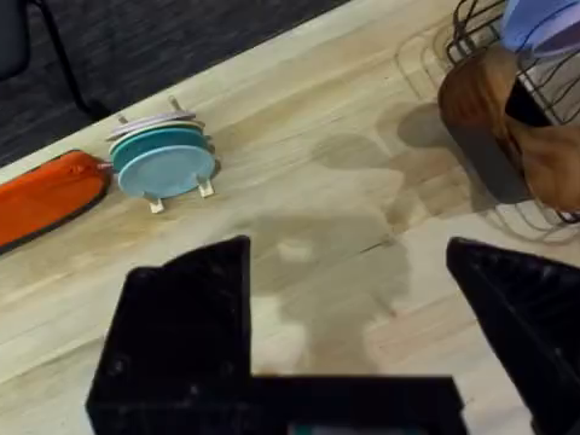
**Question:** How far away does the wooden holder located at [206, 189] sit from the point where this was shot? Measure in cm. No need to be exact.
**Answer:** ~56 cm.

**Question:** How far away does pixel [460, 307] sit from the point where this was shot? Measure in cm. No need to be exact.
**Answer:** ~56 cm.

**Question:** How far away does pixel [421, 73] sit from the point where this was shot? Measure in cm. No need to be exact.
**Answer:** ~61 cm.

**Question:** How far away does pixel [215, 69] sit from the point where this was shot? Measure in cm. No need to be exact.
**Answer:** ~61 cm.

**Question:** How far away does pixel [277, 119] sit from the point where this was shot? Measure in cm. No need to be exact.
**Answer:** ~60 cm.

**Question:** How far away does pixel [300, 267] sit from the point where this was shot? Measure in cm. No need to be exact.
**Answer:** ~56 cm.

